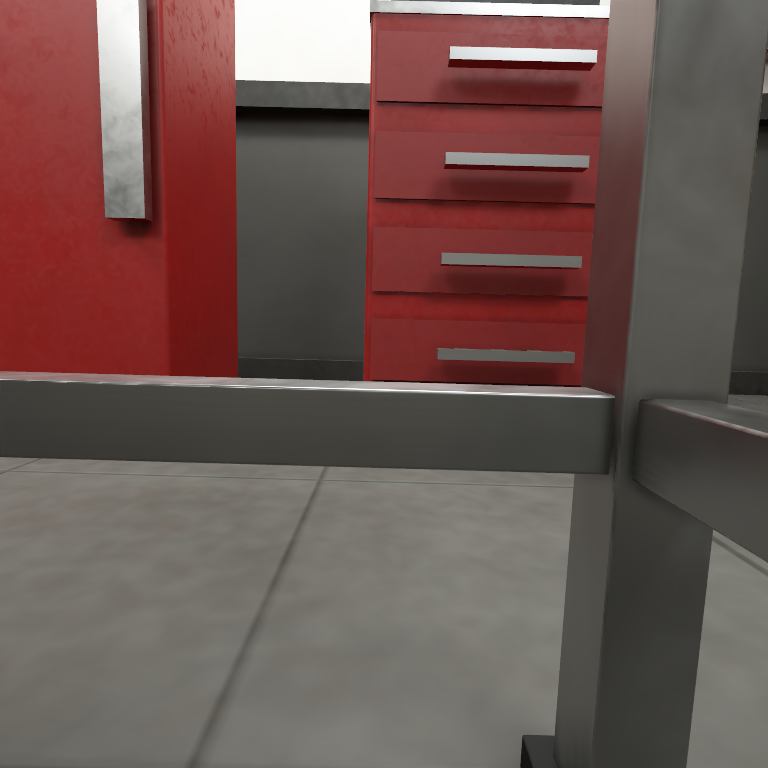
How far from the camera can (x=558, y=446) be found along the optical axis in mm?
232

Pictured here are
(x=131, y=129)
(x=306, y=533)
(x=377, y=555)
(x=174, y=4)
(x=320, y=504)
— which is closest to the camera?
(x=377, y=555)

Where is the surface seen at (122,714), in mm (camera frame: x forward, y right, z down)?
(349, -194, 245)

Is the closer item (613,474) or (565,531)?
(613,474)

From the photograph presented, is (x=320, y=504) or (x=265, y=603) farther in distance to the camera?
(x=320, y=504)

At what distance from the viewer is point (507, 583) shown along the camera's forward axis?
21.50 inches

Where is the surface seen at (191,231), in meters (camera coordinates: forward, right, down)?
(1.393, -0.570, -0.452)

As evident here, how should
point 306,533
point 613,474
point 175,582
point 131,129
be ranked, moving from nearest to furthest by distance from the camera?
point 613,474 → point 175,582 → point 306,533 → point 131,129

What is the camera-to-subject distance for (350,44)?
7.683ft

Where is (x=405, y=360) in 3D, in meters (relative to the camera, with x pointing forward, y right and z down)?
(1.390, 0.064, -0.069)

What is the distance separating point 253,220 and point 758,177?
8.521 ft

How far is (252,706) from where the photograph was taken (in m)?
0.360

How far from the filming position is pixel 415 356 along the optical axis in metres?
1.389

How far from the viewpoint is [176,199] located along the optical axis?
1.290m

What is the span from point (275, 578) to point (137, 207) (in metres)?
1.047

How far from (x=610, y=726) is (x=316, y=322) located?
236.4cm

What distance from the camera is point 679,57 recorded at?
204 millimetres

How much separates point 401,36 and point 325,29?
136.5 cm

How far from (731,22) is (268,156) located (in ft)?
8.314

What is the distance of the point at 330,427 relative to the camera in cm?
23.1

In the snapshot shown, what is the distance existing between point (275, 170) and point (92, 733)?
2.502m

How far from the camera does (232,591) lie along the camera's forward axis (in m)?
0.514

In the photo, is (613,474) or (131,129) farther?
(131,129)
